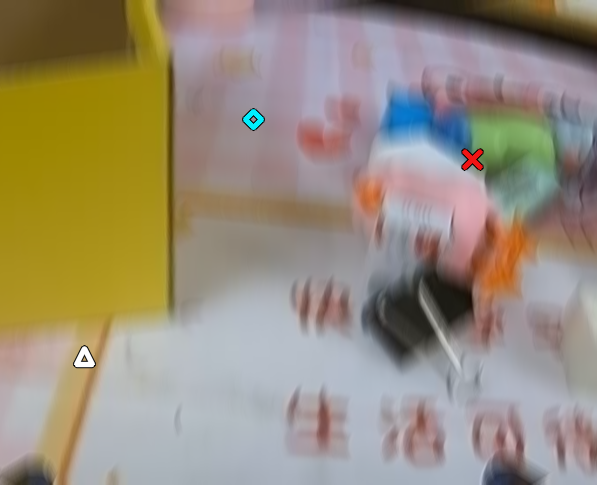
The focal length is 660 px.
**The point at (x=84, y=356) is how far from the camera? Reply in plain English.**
From where the picture was taken, the point at (x=84, y=356) is about 25.1 centimetres away.

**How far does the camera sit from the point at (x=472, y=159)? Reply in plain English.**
The point at (x=472, y=159) has a depth from the camera of 37.3 centimetres.

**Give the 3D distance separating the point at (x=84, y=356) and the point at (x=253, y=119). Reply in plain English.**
The point at (x=84, y=356) and the point at (x=253, y=119) sit about 21.6 centimetres from each other.

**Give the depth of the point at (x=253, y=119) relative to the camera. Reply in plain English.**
The point at (x=253, y=119) sits 41.8 centimetres from the camera.

